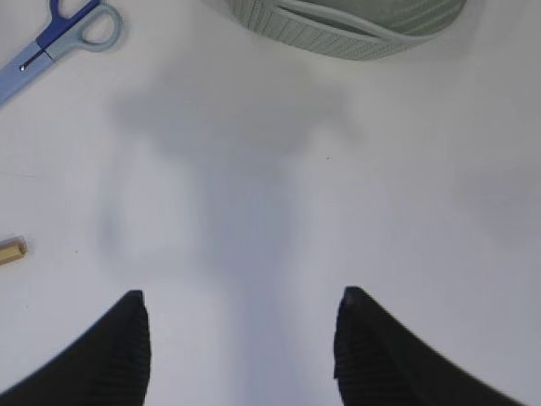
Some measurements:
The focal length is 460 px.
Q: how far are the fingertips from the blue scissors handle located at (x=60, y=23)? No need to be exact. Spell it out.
Eleven inches

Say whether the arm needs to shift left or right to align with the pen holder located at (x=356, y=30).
Right

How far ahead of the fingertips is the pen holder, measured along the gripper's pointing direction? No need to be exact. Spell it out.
Seven inches

